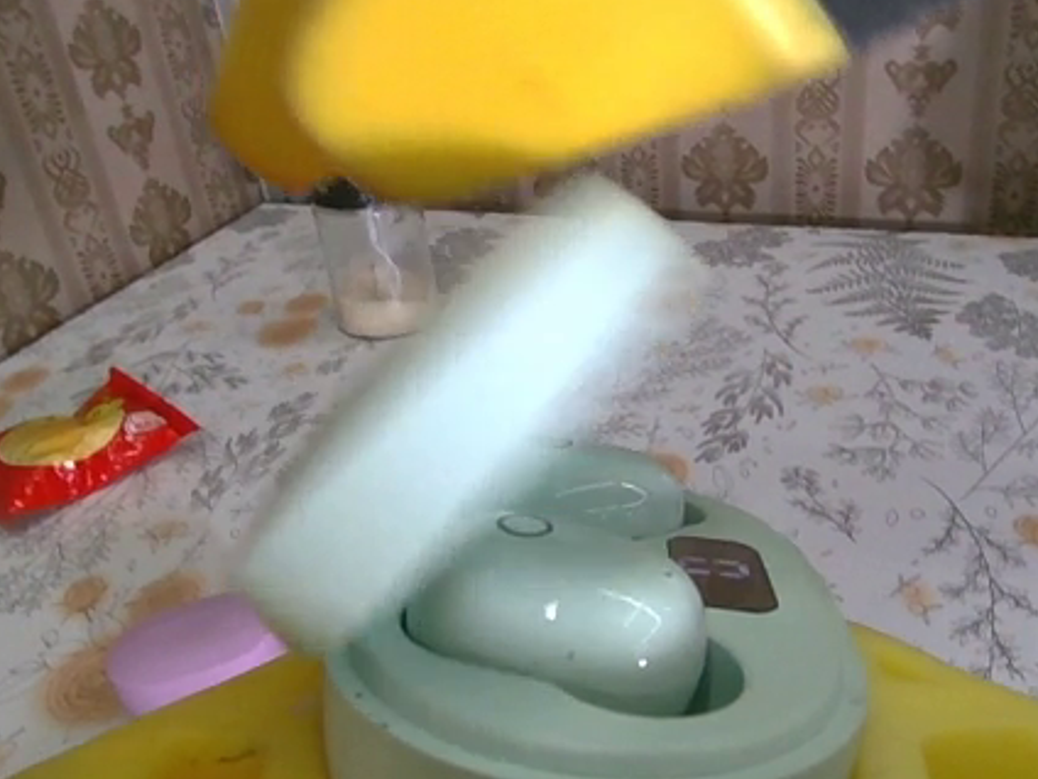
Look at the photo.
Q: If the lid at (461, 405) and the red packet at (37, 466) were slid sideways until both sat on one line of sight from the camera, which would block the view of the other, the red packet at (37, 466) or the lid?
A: the lid
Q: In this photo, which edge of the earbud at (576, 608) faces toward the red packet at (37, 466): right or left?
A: left
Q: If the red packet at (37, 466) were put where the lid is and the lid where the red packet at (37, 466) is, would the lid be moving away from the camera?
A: yes
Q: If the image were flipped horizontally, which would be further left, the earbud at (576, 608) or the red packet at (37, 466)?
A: the earbud
